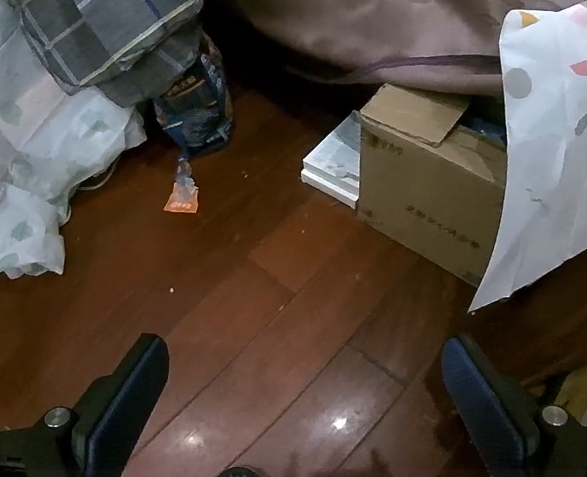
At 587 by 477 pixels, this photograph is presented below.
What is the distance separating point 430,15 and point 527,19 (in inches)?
7.03

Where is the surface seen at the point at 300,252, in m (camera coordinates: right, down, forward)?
(0.012, 0.023, 0.637)

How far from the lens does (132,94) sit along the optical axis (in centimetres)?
63.7

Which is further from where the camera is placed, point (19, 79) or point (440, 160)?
point (19, 79)

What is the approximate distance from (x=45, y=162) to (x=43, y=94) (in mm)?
143

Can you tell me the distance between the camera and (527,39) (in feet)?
0.936

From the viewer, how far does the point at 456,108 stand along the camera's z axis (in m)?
0.454

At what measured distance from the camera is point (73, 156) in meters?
0.666

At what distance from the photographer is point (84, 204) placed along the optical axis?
76.1cm

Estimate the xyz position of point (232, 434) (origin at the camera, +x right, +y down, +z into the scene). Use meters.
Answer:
(-0.089, 0.281, 0.488)

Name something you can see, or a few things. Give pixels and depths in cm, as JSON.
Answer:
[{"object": "wooden floor", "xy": [209, 296], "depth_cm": 61.0}, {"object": "cardboard box", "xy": [429, 184], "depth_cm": 46.0}]

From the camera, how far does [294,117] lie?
82.5 centimetres

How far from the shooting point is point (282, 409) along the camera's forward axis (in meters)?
0.502

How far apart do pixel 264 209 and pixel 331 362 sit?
11.94 inches

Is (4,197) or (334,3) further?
(4,197)

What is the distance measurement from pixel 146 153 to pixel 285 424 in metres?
0.655

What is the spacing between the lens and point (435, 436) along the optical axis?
45.5cm

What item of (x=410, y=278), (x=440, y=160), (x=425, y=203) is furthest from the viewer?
(x=410, y=278)
